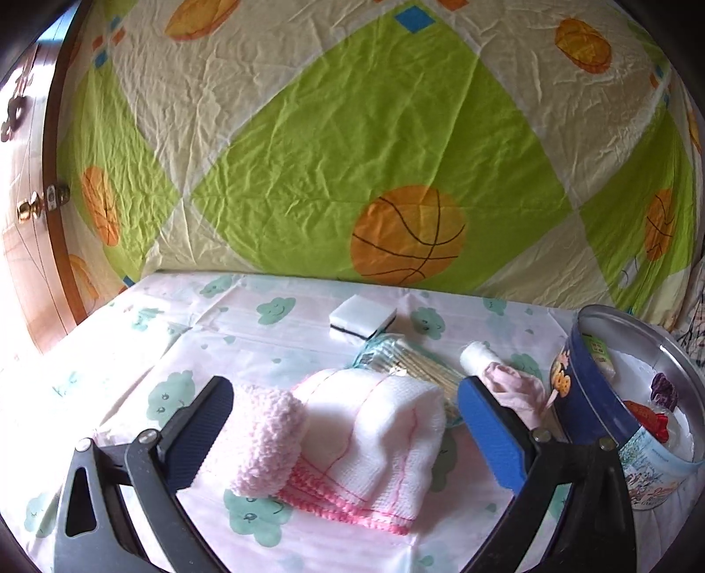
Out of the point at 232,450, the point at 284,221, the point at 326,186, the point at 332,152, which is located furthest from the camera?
the point at 284,221

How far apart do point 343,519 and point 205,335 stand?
23.2cm

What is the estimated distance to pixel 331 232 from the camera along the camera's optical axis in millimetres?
330

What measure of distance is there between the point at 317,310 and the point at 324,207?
0.127 m

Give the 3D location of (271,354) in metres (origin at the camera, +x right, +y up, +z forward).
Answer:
(-0.071, -0.052, 0.253)

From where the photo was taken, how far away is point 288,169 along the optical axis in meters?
0.292

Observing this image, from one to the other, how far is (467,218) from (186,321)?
1.215ft

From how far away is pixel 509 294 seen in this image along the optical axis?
37.1cm

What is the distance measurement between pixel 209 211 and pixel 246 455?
32.9cm

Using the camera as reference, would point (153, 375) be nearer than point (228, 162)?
Yes

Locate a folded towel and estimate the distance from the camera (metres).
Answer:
(374, 436), 0.136 metres

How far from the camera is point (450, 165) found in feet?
0.872

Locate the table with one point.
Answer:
(110, 351)

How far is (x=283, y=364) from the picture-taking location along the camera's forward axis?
24.3cm

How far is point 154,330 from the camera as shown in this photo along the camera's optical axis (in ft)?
0.881

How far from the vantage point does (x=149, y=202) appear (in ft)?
1.072

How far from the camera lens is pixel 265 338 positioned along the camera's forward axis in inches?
10.85

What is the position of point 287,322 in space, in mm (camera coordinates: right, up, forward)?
(-66, -25, 304)

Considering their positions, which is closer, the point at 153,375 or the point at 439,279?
the point at 153,375
